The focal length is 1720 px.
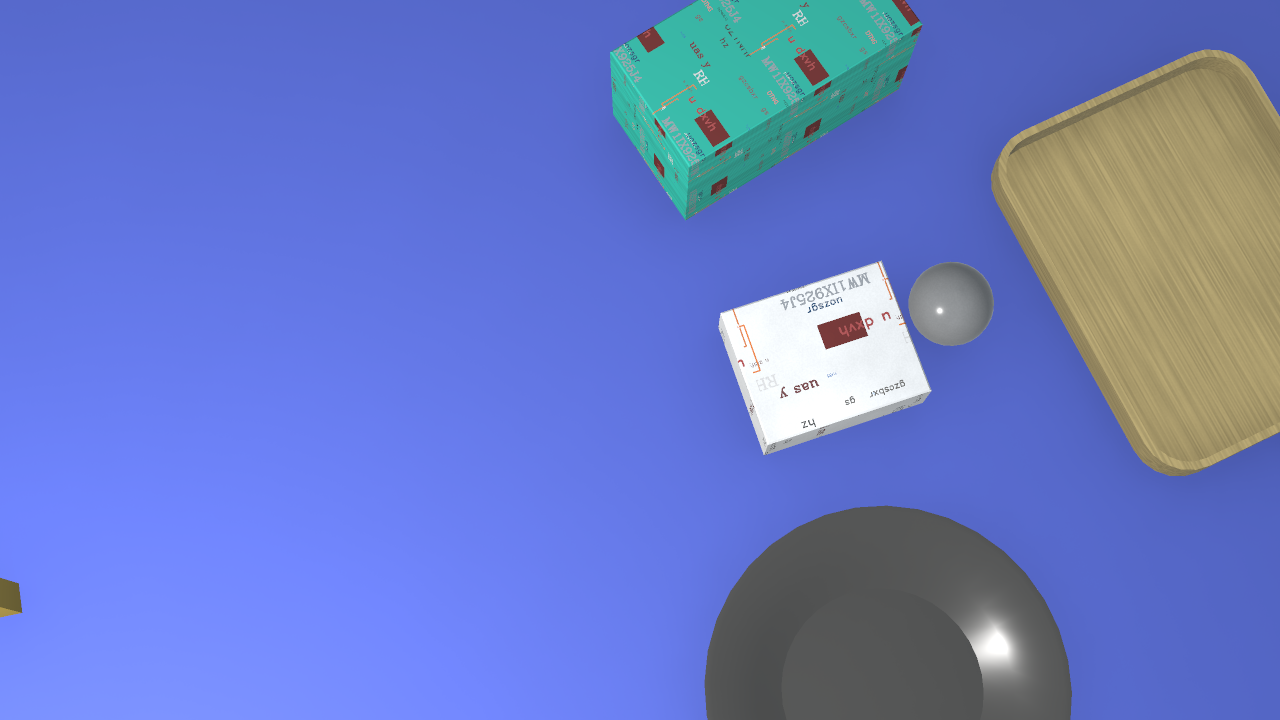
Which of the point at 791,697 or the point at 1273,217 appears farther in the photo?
the point at 1273,217

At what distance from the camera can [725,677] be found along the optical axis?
77.3cm

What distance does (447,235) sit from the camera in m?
0.843

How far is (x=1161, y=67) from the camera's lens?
0.843 m

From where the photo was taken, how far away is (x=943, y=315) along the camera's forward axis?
0.795m

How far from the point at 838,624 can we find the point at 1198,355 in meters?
0.218

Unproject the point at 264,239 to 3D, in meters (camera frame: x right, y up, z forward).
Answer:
(-0.184, 0.059, 0.842)

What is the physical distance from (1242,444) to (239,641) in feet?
1.559

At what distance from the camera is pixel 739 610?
0.779 m

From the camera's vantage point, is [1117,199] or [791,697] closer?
[791,697]

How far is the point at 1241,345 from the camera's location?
2.706 feet

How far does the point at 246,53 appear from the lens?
86.6 cm

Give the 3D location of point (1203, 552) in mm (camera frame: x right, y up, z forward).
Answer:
(264, -90, 805)

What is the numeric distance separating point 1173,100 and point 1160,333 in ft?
0.396

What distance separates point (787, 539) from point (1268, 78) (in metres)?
0.342

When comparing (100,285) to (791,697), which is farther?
(100,285)

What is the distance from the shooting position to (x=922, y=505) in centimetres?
81.0
